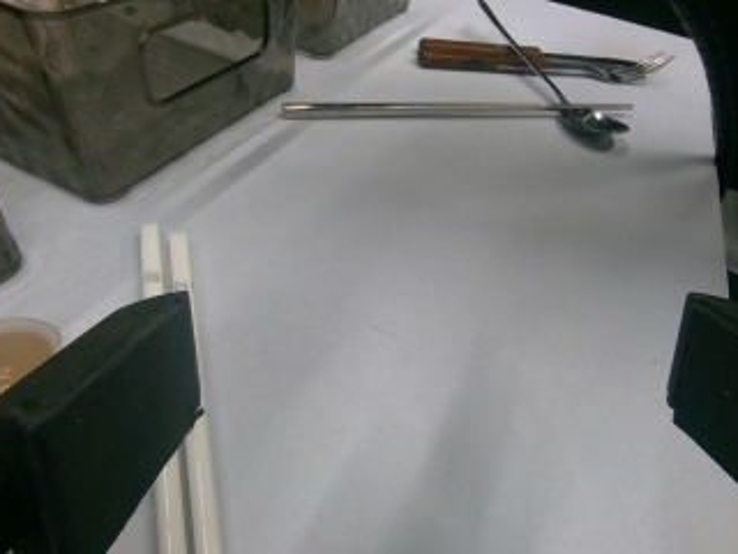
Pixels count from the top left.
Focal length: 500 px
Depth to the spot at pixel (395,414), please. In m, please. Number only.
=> 0.165
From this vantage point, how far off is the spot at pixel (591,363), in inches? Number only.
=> 7.4
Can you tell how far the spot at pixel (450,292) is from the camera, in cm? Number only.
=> 20.6
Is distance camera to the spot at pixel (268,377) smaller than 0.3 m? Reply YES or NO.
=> YES.
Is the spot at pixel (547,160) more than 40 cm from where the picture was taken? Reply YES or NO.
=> NO.
